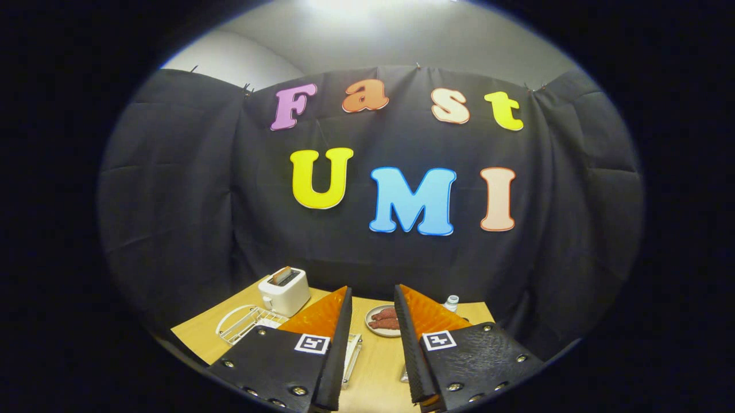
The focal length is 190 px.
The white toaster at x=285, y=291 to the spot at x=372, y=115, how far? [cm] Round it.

92 centimetres

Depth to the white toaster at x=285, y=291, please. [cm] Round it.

58 centimetres

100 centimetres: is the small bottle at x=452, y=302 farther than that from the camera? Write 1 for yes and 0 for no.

0

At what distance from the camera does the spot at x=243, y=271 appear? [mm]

998 millimetres

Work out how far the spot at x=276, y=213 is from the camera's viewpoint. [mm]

890 millimetres

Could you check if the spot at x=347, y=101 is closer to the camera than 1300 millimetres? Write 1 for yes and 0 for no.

1

